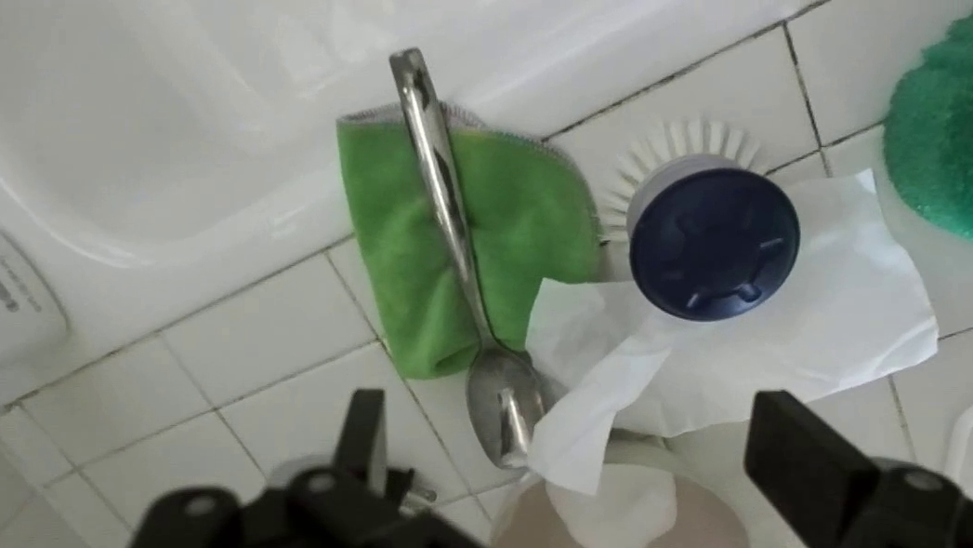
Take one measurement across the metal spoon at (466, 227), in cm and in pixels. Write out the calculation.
Real size ≈ 17.8 cm
Endpoints: (436, 95), (520, 466)
Size in pixels = √((520 - 436)² + (466 - 95)²) = 380 px
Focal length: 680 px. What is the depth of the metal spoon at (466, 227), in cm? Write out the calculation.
Depth = focal length × real size / size in pixels = 680 × 17.8 / 380 = 31.9 cm
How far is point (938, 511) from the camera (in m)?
0.106
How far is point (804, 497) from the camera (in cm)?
13.7
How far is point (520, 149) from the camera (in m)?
0.297
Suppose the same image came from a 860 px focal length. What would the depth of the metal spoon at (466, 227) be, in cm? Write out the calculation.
Depth = focal length × real size / size in pixels = 860 × 17.8 / 380 = 40.3 cm
